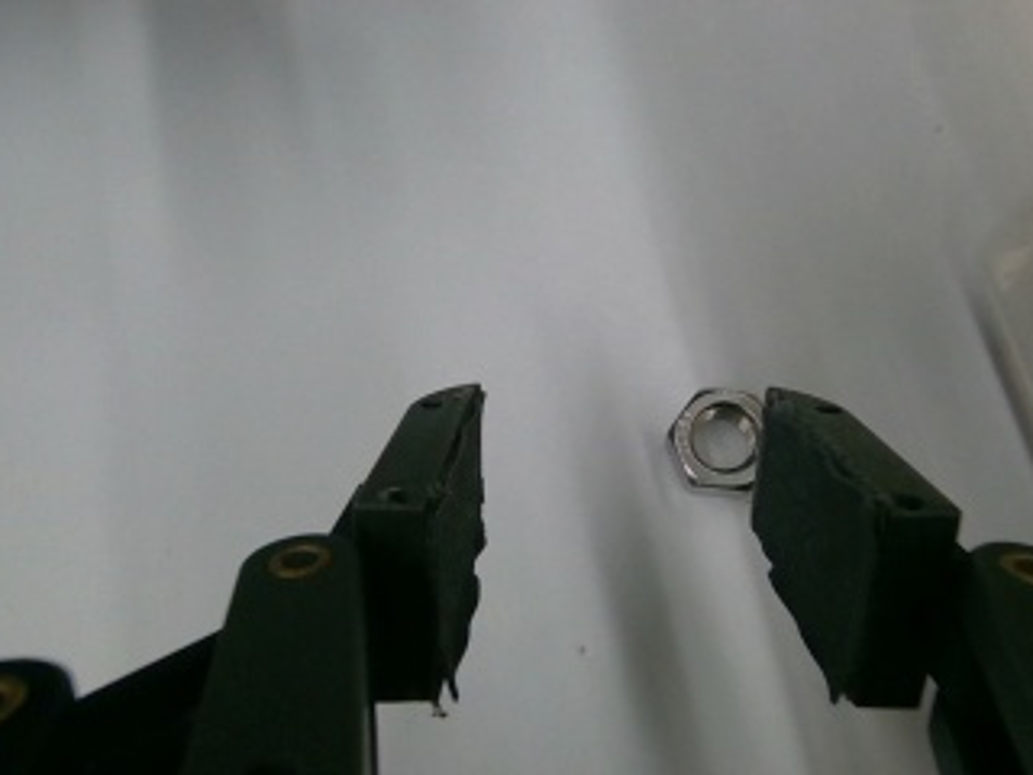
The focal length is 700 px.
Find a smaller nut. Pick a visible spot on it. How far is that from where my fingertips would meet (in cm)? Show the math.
Where the fingertips would meet: at (606, 428), depth: about 11.2 cm
Smaller nut: at (715, 427), depth: about 15.7 cm
Ahead = object depth - fingertip depth = 15.7 - 11.2 = 4.5 cm
Right of the fingertips: about 2.8 cm
Down from the fingertips: about 0.3 cm
Total distance = sqrt(ahead^2 + right^2 + down^2) = sqrt(4.5^2 + 2.8^2 + 0.3^2) = 5.3 cm
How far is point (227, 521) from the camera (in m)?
0.16
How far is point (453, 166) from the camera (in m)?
0.18
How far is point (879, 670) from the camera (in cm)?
7.4
